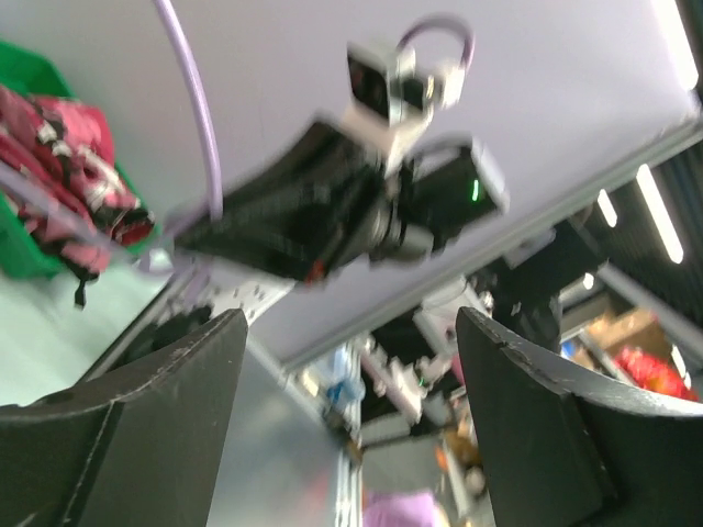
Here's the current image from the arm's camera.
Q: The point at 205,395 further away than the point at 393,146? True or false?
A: False.
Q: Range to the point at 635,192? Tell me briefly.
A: It's 404 cm away.
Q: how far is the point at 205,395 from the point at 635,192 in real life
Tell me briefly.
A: Roughly 483 cm.
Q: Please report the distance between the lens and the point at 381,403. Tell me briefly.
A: Looks like 153 cm.
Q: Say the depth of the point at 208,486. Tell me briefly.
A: The depth is 11 cm.
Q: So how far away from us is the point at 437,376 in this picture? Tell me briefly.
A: Around 164 cm.
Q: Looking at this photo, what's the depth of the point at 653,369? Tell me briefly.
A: It's 445 cm away.
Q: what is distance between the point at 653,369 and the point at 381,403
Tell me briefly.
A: About 424 cm, straight-line.
